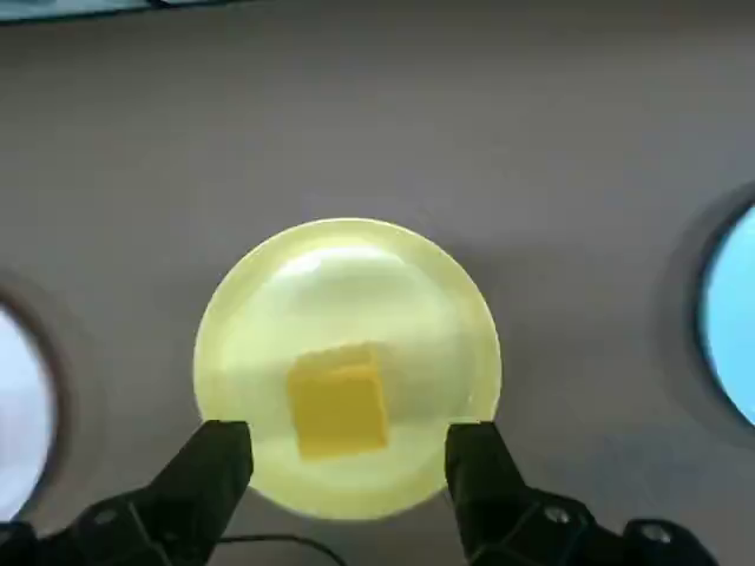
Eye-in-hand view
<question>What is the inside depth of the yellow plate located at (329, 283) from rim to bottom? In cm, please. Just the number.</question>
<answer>1.1</answer>
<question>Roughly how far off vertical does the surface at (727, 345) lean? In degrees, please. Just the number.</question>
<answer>76</answer>
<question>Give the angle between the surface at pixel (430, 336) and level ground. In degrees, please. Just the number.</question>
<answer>5</answer>
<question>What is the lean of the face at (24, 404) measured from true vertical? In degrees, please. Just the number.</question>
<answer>80</answer>
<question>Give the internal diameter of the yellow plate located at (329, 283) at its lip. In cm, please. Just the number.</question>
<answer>17.3</answer>
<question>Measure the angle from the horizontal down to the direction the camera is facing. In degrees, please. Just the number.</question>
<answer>87</answer>
